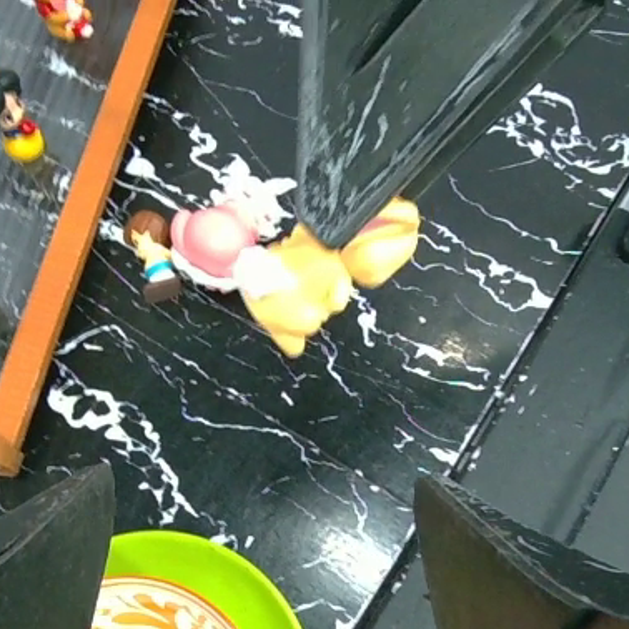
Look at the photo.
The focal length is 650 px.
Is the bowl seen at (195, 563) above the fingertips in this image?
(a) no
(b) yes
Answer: a
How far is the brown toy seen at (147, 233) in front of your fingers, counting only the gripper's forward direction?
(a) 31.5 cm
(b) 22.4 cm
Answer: b
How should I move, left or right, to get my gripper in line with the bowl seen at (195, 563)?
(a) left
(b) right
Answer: a
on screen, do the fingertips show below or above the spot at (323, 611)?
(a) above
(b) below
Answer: a
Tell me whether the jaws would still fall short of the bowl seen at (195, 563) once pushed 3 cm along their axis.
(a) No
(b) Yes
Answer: b
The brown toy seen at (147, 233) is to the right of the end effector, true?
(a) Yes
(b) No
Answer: b
